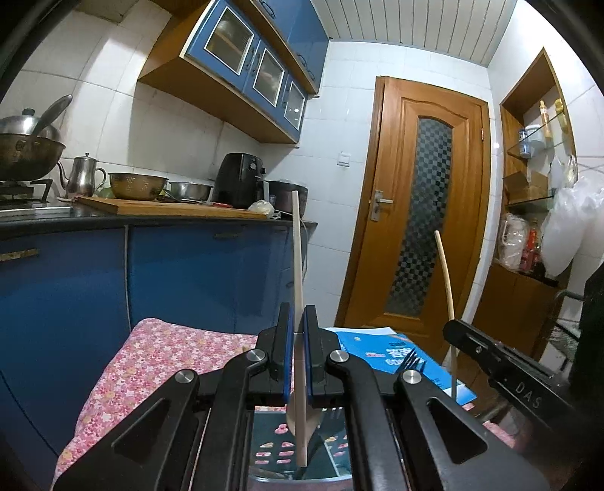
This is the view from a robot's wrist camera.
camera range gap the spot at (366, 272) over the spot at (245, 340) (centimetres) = 93.6
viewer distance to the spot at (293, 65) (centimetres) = 103.9
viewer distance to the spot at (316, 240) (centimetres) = 152.9
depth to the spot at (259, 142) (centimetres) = 153.7
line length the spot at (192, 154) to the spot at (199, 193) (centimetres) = 32.5
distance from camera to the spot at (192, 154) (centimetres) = 102.5
